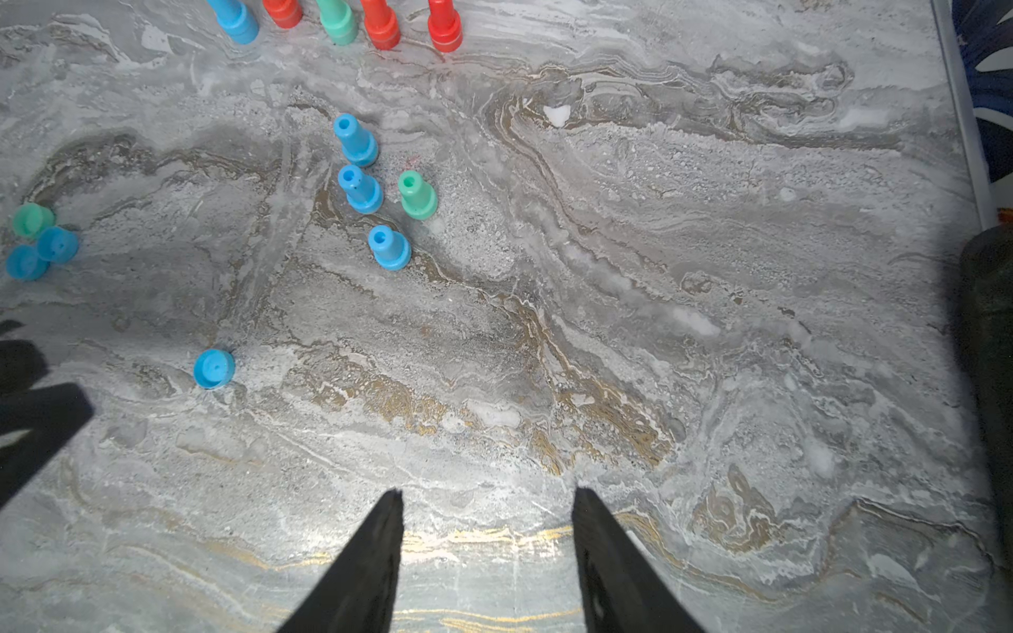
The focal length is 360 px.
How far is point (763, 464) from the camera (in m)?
0.236
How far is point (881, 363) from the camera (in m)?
0.241
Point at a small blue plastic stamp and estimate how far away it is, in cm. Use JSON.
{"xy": [392, 249], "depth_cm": 23.9}
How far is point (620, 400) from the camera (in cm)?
24.7
